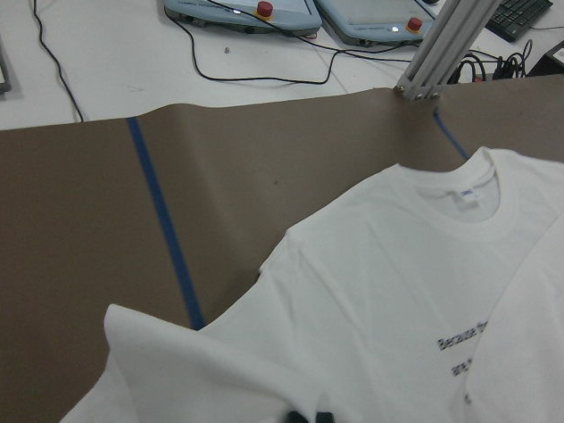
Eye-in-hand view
Let me know the depth of the spot at pixel 55,243. Give it in cm. Just the number. 33.2
Let me know the depth of the spot at pixel 364,316. Give it in cm. Just the number. 36.4
Let me know the depth of the spot at pixel 221,20. Give it in cm. Just the number. 75.0
Let me know the depth of the spot at pixel 324,211. Give it in cm. Just the number. 42.5
